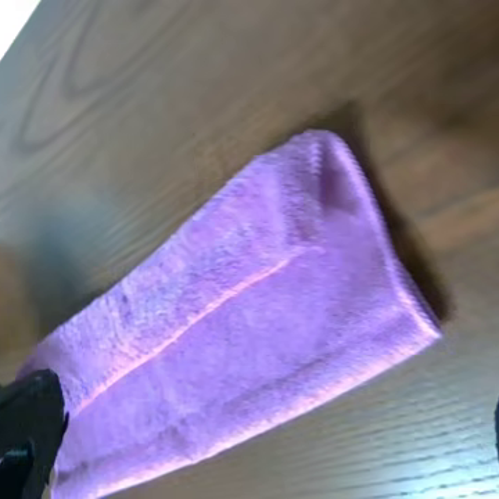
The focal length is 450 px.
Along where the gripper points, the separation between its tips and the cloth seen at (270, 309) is 12cm.
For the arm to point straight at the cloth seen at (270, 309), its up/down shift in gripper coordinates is 5cm down.
